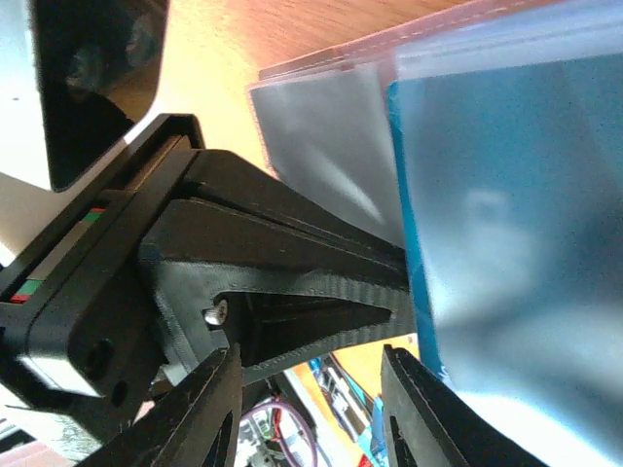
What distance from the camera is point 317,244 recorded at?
9.9 cm

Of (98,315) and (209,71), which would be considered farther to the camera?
(209,71)

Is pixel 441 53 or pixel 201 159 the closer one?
pixel 441 53

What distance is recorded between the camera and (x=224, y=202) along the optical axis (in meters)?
0.103

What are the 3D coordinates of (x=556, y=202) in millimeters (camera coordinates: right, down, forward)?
(40, -4, 61)

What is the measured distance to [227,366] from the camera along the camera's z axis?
0.086m

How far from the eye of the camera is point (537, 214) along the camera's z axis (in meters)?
0.064

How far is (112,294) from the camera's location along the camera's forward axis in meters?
0.080

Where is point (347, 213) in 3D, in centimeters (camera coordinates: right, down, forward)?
(1.3, -0.6, 12.7)

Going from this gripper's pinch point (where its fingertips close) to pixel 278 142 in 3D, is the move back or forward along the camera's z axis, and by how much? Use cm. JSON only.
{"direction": "forward", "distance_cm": 3.9}

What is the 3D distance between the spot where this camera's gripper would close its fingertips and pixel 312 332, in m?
0.022

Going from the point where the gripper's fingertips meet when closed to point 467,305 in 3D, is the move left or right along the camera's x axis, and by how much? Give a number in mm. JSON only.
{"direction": "right", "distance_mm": 34}

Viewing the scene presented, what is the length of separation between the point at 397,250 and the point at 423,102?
4.5 centimetres

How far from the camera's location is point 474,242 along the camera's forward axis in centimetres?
7.6

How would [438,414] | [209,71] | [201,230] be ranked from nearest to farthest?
[438,414] → [201,230] → [209,71]

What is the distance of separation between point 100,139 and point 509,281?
86mm

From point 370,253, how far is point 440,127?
4.1cm

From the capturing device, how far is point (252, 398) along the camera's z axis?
443 millimetres

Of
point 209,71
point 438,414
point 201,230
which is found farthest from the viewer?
point 209,71

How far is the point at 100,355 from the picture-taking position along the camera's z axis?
79mm

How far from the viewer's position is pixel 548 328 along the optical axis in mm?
69

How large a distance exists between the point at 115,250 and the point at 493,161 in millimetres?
79

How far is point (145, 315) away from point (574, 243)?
0.090 m

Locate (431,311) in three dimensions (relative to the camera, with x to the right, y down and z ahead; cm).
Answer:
(3.0, 1.9, 9.2)

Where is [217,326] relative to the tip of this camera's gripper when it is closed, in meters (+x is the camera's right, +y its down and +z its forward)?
(-0.025, -0.008, 0.007)

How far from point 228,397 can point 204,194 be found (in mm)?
52
